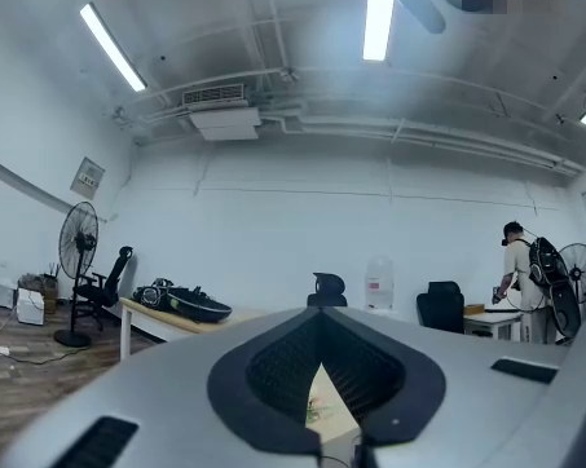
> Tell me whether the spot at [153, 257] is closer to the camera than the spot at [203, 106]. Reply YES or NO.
NO
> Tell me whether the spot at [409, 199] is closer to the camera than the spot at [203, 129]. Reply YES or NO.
YES
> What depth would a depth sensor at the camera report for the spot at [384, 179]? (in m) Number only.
2.23
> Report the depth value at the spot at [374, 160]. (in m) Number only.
2.32
